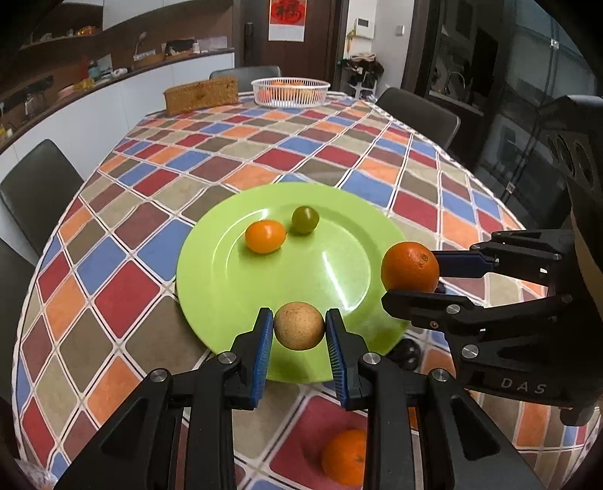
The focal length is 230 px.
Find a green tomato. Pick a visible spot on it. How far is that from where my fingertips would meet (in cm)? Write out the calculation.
Where the fingertips would meet: at (298, 316), depth ≈ 13.1 cm
Green tomato: at (304, 220), depth ≈ 21.9 cm
Ahead = object depth − fingertip depth = 21.9 − 13.1 = 8.8 cm
Right of the fingertips ≈ 0.6 cm
Down from the fingertips ≈ -6.9 cm
Distance = √(ahead² + right² + down²) = √(8.8² + 0.6² + (-6.9)²) = 11.2 cm
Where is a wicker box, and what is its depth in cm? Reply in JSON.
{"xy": [214, 92], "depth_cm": 57.7}
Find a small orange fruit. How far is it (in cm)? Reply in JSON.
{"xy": [409, 266], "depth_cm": 11.8}
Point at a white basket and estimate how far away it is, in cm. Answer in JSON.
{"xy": [292, 92], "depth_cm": 57.5}
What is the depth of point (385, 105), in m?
0.65
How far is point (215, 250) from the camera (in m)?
0.20
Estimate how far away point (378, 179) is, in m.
0.33
